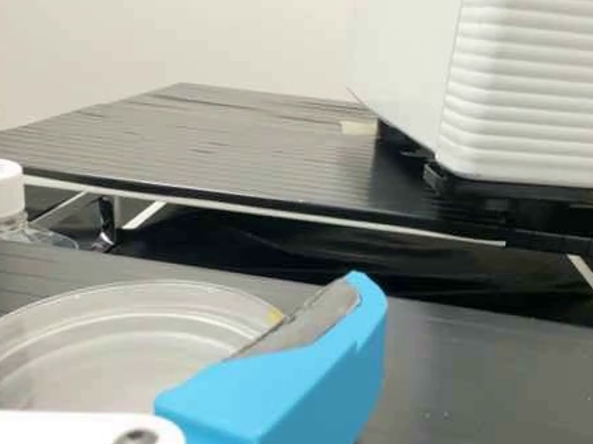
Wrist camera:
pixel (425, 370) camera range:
21 centimeters
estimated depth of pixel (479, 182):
35 centimeters
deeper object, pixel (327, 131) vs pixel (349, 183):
pixel (327, 131)
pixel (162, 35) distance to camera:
104 centimeters
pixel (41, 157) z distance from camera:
47 centimeters
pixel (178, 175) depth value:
45 centimeters
